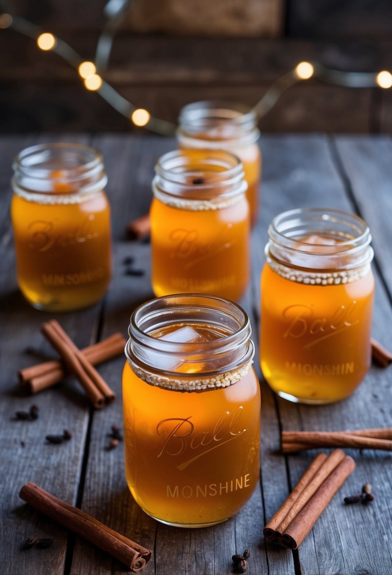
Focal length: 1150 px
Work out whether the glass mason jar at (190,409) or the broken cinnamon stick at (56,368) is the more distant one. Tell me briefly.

It's the broken cinnamon stick.

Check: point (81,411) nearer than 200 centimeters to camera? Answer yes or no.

Yes.

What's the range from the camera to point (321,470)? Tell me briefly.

Somewhere near 69.5 centimeters.

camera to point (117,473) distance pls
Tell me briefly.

I'd estimate 70.9 centimeters.

